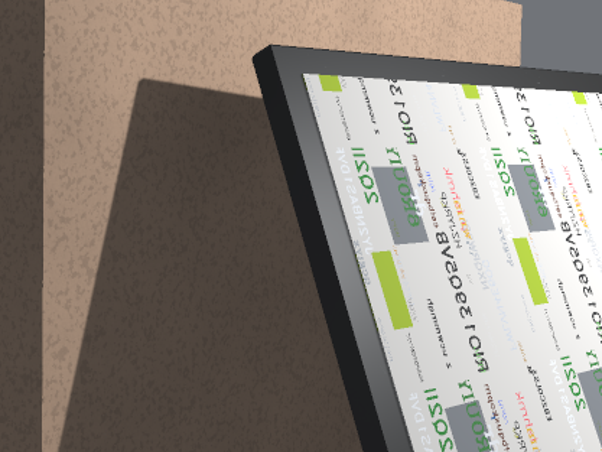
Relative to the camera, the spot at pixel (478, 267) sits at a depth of 329 mm.
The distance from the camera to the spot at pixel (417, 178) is 323 mm.
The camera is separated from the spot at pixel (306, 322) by 377 mm.
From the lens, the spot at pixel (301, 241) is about 371 mm away.
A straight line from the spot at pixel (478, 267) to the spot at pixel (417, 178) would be 32 mm long.
